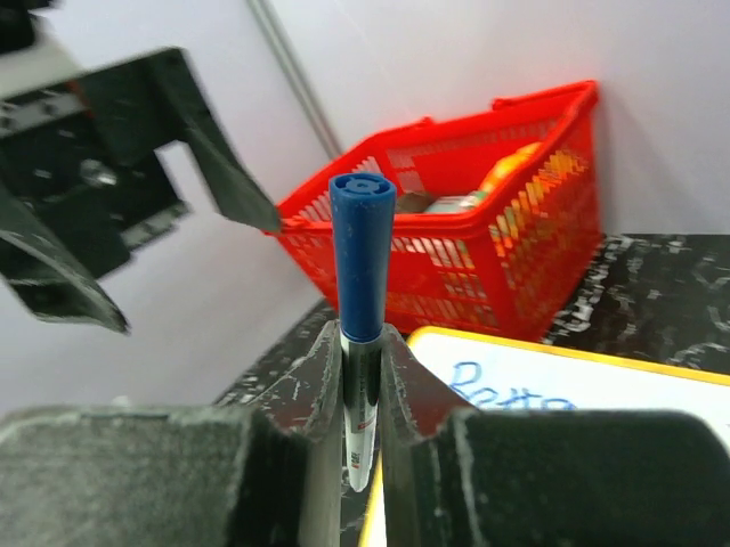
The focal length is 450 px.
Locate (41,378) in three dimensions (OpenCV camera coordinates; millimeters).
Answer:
(-508, 156, 684)

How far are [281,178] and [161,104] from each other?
0.661 m

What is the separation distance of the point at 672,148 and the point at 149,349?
84.9cm

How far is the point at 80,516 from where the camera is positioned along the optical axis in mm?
29

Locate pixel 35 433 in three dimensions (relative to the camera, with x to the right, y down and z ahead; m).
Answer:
(-0.025, 0.012, 0.033)

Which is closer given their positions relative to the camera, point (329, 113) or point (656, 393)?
point (656, 393)

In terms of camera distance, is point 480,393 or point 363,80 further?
point 363,80

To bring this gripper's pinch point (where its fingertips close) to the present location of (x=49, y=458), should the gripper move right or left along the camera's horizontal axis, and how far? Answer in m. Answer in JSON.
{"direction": "left", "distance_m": 0.021}

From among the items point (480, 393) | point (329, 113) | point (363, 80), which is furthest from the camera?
point (329, 113)

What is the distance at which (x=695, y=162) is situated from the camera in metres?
0.550

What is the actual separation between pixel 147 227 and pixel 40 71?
9.7cm

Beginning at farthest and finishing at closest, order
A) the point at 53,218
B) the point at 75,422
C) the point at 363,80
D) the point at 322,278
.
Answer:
the point at 363,80
the point at 322,278
the point at 53,218
the point at 75,422

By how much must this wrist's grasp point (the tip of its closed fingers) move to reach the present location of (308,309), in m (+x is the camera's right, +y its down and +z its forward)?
(-0.130, 0.048, 0.818)

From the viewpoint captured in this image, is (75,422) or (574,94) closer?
(75,422)

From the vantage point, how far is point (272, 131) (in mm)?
889

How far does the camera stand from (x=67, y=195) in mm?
242

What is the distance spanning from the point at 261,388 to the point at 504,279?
49.2 centimetres

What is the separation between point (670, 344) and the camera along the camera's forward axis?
48.9cm

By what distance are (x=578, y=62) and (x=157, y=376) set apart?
81.8 cm

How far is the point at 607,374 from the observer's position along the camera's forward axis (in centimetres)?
26.6

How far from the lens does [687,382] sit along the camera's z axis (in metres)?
0.236

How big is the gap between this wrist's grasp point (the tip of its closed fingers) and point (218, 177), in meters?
0.161

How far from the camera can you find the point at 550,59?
58.4 centimetres

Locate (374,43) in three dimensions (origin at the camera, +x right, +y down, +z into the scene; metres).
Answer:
(0.009, -0.395, 0.747)

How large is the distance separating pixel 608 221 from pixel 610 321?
7.91 inches

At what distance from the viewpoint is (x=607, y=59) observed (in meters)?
0.541

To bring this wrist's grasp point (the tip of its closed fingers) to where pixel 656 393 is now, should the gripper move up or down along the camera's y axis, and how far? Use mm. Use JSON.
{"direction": "down", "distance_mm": 45}
